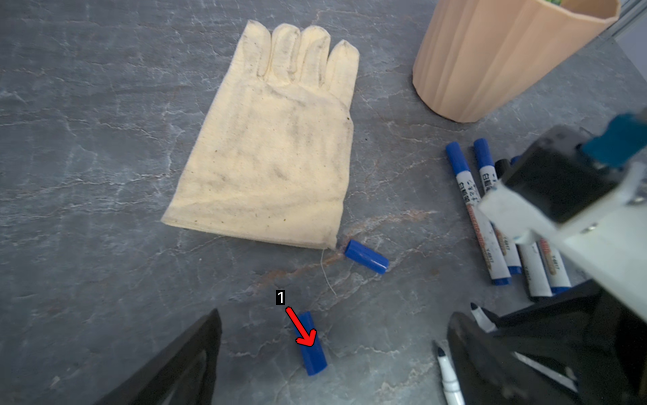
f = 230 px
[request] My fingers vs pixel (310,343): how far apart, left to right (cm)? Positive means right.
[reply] -1.0
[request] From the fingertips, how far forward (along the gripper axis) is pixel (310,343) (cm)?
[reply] 3.4
